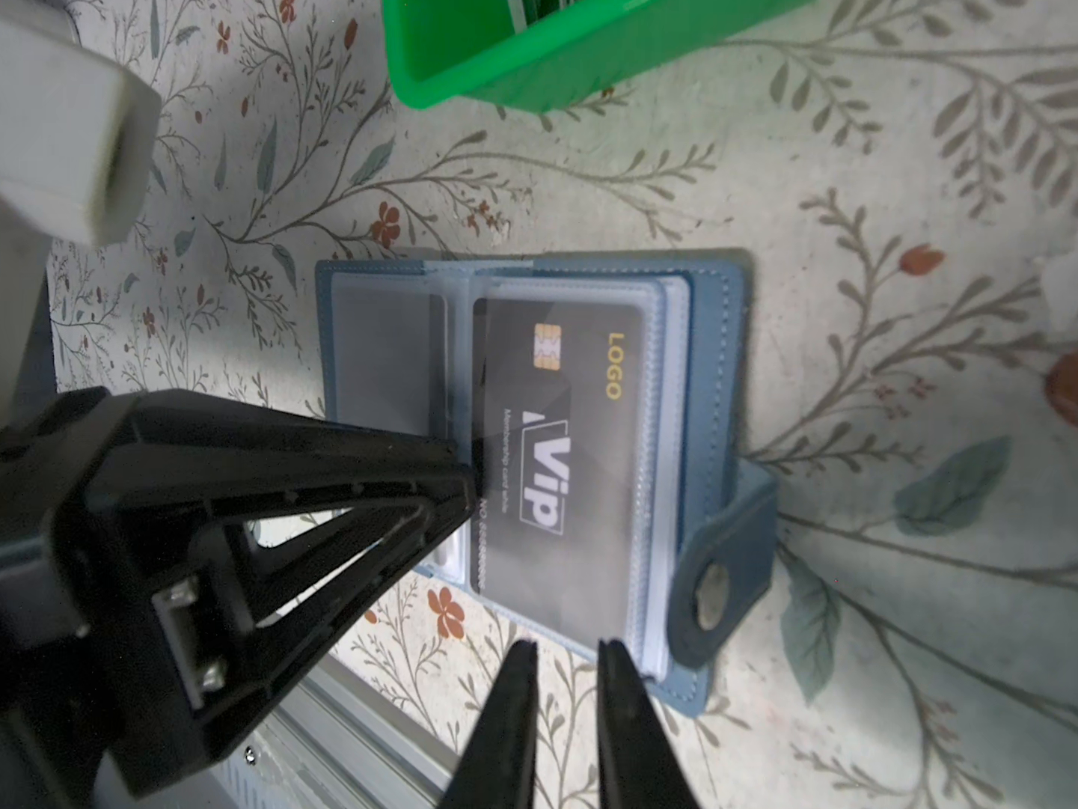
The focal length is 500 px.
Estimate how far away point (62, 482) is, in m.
0.093
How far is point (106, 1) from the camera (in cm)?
31.3
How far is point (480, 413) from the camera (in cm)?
14.9
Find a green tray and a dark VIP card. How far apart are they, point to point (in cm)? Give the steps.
Green tray: at (461, 2), depth ~ 11.7 cm
Dark VIP card: at (556, 355), depth ~ 13.2 cm
Difference in the image plane ~ 7.9 cm
Depth difference = 13.2 - 11.7 = 1.5 cm
Straight-line distance = sqrt(difference in the image plane**2 + depth difference**2) = sqrt(7.9**2 + 1.5**2) = 8.0 cm
